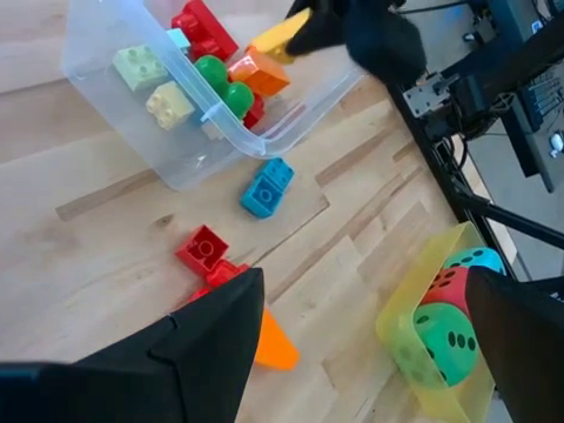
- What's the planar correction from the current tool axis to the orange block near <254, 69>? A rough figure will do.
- It needs 9 centimetres to the left and 6 centimetres up.
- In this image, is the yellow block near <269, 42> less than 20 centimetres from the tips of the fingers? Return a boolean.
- false
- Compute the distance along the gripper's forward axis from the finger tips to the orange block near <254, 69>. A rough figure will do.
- 30 centimetres forward.
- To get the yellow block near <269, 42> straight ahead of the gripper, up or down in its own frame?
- For pointing at the yellow block near <269, 42>, the required vertical shift in the gripper's own frame is up.
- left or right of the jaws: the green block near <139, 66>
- Hmm, left.
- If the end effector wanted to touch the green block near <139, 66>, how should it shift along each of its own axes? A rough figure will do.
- Measured from the fingertips in the gripper's frame, the green block near <139, 66> lies 14 centimetres to the left, 6 centimetres up and 18 centimetres forward.
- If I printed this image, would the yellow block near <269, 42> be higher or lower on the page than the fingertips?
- The yellow block near <269, 42> is higher in the image.
